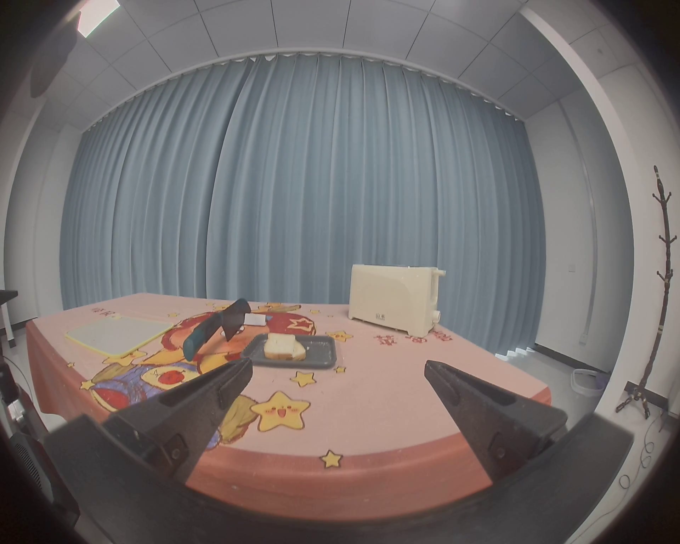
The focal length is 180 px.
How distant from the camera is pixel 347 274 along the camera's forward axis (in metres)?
1.186

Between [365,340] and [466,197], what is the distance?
1445 mm

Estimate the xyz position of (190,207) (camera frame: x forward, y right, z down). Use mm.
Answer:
(1027, -1048, -457)

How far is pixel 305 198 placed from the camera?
44.00 inches

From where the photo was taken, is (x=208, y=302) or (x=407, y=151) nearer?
(x=208, y=302)

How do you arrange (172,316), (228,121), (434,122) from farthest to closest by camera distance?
(434,122)
(228,121)
(172,316)

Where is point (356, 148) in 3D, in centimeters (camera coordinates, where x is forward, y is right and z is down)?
(111.5, 10.9, -85.0)

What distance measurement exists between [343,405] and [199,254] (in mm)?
1310

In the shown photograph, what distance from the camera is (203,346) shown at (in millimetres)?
285

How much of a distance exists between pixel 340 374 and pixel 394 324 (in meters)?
0.214

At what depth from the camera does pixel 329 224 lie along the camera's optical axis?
1129mm

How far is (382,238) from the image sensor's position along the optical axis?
3.909 ft

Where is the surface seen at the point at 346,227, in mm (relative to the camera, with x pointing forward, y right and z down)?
(1167, 43, -288)

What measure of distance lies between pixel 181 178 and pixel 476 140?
7.994 ft

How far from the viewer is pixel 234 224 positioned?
108.4cm

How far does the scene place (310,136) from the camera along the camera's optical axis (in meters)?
1.090

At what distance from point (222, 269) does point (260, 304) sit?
2.259ft

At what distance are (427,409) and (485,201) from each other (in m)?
1.677

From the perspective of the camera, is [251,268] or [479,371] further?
[251,268]

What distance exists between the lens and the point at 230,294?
1.116 metres

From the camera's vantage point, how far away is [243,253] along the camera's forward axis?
3.642 ft

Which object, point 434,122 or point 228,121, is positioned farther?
point 434,122

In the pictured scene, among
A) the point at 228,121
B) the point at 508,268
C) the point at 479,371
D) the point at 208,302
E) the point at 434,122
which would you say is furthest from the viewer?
the point at 508,268
